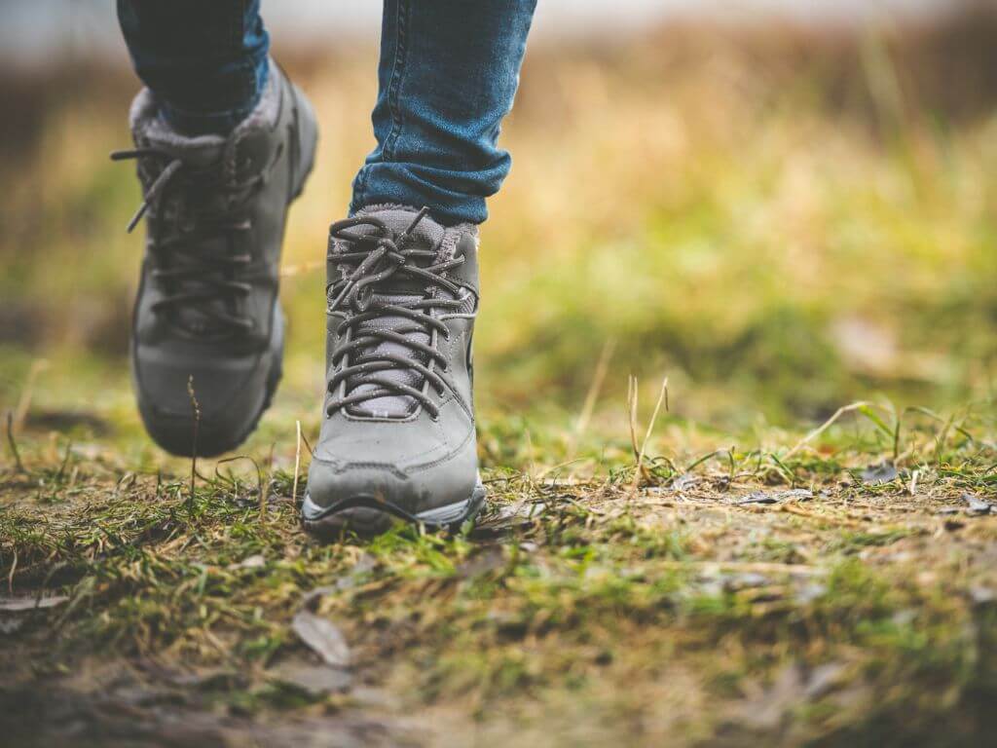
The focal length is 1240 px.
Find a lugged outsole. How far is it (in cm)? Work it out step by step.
Position in the image: (278, 344)
Opposite edges: (201, 455), (314, 114)
Size in the image = √((314 - 201)² + (455 - 114)²) = 359 px
Real size ≈ 25.6 cm
Depth = focal length · real size / size in the image = 1240 · 25.6 / 359 = 88.4 cm
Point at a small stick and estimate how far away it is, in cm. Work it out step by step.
Position in the image: (195, 441)
Opposite edges: (192, 511), (193, 374)
Size in the image = √((193 - 192)² + (511 - 374)²) = 137 px
Real size ≈ 7.9 cm
Depth = focal length · real size / size in the image = 1240 · 7.9 / 137 = 71.5 cm
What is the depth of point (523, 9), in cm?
70.1
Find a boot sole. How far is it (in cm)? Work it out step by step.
Position in the image: (383, 515)
Opposite edges: (301, 522), (481, 507)
Size in the image = √((481 - 301)² + (522 - 507)²) = 181 px
Real size ≈ 9.4 cm
Depth = focal length · real size / size in the image = 1240 · 9.4 / 181 = 64.4 cm
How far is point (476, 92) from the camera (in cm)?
70.3
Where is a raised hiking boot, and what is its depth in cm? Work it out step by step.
Position in the image: (213, 266)
Opposite edges: (187, 455), (271, 66)
Size in the image = √((271 - 187)² + (455 - 66)²) = 398 px
Real size ≈ 26.9 cm
Depth = focal length · real size / size in the image = 1240 · 26.9 / 398 = 83.8 cm
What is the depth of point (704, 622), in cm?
56.7
